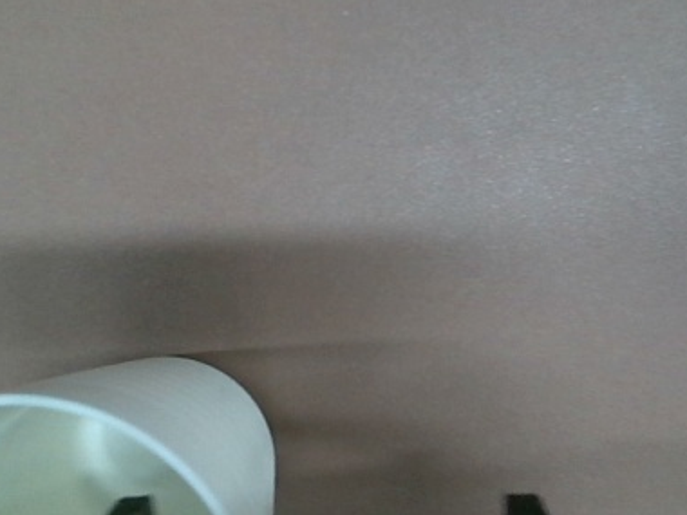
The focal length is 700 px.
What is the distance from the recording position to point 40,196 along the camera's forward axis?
19.0cm

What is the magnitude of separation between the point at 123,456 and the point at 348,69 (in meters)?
0.121

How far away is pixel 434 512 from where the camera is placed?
19.0cm

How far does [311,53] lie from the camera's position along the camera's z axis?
0.185m

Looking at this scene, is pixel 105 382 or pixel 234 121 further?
pixel 234 121

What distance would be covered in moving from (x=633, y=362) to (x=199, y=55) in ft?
0.466

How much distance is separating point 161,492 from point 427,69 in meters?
0.135

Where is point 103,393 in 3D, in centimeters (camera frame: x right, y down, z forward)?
(-4.3, 2.5, 12.9)

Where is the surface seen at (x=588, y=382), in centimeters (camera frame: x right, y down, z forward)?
(6.6, 3.4, 18.6)

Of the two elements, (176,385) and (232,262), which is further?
(232,262)

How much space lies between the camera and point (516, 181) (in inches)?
7.25

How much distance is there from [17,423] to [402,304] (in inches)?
3.85

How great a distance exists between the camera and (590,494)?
0.617 ft

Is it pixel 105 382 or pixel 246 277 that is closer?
pixel 105 382

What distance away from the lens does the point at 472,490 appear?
0.190 metres

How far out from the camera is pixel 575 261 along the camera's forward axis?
0.185 metres

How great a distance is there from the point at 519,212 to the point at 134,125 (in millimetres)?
105

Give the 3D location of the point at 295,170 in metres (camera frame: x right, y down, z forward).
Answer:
(-0.013, -0.023, 0.187)

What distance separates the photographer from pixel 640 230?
0.601 feet

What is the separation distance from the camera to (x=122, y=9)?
18.6cm

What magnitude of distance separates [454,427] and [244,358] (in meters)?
0.060
